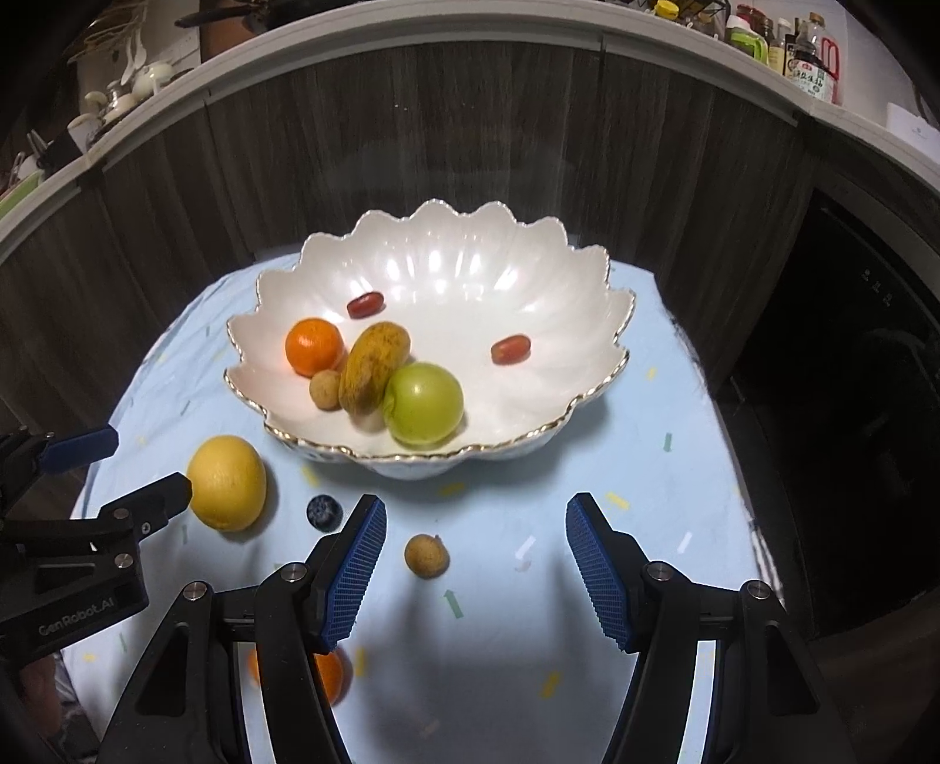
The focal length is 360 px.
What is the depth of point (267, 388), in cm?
20.7
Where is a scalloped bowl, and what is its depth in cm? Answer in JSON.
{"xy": [465, 282], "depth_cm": 32.2}
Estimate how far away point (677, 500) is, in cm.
19.2
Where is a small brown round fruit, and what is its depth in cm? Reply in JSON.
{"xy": [426, 553], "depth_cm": 17.0}
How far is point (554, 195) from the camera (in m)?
0.467
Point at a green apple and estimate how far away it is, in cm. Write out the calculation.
Pixel: (422, 406)
Opposite edges: (384, 398), (463, 412)
Apparent size = √((463 − 384)² + (412 − 398)²) = 80 px
True size ≈ 4.6 cm
Depth = focal length × true size ÷ apparent size = 360 × 4.6 ÷ 80 = 20.7 cm
